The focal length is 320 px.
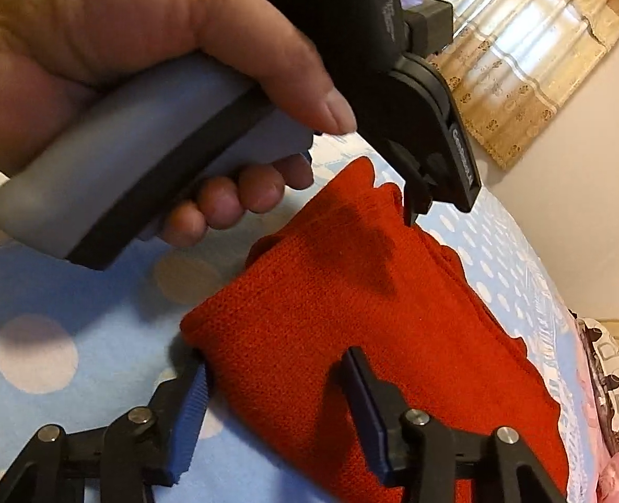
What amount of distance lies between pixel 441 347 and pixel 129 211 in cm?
19.2

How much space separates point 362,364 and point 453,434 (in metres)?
0.041

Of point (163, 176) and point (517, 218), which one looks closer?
point (163, 176)

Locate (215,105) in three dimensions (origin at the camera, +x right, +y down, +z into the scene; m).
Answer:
(-0.027, -0.044, 0.086)

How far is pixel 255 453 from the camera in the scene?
92 mm

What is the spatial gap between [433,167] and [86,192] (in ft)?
0.461

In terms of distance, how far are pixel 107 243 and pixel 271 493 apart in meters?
0.097

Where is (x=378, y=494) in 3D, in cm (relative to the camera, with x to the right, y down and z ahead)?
(2.9, 9.1, 9.4)

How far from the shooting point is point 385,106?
12.1 cm

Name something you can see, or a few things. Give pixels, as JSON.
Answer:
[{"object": "sweater", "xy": [350, 307]}]

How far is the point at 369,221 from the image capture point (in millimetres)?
203

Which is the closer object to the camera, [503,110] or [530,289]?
[530,289]

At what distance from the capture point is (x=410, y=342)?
165 millimetres

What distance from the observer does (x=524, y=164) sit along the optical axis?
163.5 cm

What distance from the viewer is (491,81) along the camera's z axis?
1523 mm

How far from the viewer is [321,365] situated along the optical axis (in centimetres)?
11.8

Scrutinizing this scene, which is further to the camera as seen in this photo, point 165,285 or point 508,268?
point 508,268

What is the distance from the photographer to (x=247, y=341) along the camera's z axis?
106 mm
